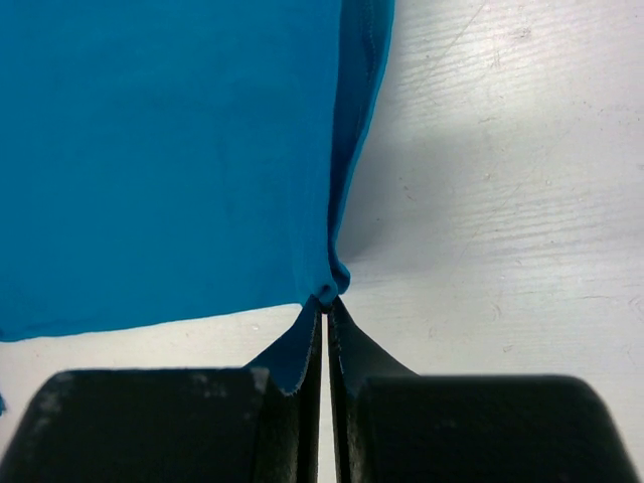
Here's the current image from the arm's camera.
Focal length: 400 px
Along the camera's viewing axis, the folded hem @ (354,111) is 18.4 centimeters out.
The spot at (265,226) has a depth from the camera of 21.7 centimeters.
In this image, the depth of the spot at (582,173) is roughly 17.4 centimeters.
The distance separating the spot at (375,212) and the folded hem @ (354,111) is roughly 5.0 centimeters.
Along the camera's viewing axis, the spot at (375,212) is 20.2 centimeters out.
Checking the spot at (534,69) against the spot at (66,36), the farther from the camera turns out to be the spot at (66,36).
The camera sees the spot at (309,231) at a depth of 20.8 centimeters.
The depth of the spot at (136,69) is 20.9 centimeters.
